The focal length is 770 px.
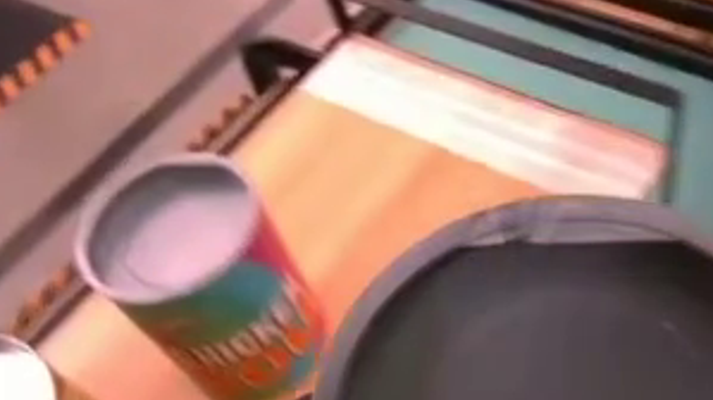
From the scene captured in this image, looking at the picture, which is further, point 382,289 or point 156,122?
point 156,122

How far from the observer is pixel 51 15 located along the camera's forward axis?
2377 millimetres

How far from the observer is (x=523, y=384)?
0.10 meters

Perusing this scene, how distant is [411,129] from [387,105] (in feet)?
0.08

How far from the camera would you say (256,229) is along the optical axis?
0.28 metres

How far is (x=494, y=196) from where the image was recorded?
1.177 feet

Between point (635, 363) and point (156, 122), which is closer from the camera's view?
point (635, 363)

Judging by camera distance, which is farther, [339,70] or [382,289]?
[339,70]

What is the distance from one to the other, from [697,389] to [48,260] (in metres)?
1.87

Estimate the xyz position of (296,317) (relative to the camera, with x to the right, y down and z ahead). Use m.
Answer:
(-0.022, 0.047, 0.308)

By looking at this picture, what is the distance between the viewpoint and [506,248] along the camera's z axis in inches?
3.78

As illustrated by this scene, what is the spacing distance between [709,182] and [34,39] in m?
2.15

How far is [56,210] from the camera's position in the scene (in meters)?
1.91

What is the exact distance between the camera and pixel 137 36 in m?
2.25

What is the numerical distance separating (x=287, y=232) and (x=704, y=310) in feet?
0.97

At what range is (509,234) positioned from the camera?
0.306ft

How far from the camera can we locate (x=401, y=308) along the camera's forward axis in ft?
0.32

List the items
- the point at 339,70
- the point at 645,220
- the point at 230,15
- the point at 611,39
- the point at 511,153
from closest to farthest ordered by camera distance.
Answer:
the point at 645,220
the point at 511,153
the point at 339,70
the point at 611,39
the point at 230,15

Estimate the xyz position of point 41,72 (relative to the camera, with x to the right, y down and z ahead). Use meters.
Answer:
(-0.804, -0.322, 2.238)

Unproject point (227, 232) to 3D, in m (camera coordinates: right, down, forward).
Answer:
(-0.044, 0.012, 0.283)

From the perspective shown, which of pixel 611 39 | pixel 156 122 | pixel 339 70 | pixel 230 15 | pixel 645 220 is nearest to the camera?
pixel 645 220

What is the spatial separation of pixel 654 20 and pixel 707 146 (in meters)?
0.14

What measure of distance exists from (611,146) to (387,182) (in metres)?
0.11
